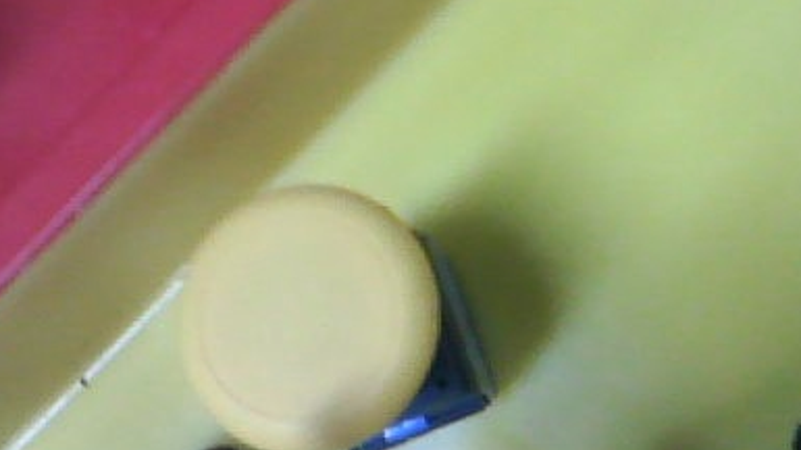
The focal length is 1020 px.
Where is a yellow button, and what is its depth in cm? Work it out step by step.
Location: (311, 296)
Opposite edges: (184, 320), (440, 320)
Span in the image = 440 − 184 = 256 px
Real span ≈ 3.7 cm
Depth = focal length × real span ÷ span in the image = 1020 × 3.7 ÷ 256 = 14.7 cm
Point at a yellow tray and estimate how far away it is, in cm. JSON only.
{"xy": [762, 73], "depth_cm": 21.9}
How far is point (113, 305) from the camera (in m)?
0.223
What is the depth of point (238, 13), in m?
0.202
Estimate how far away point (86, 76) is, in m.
0.239
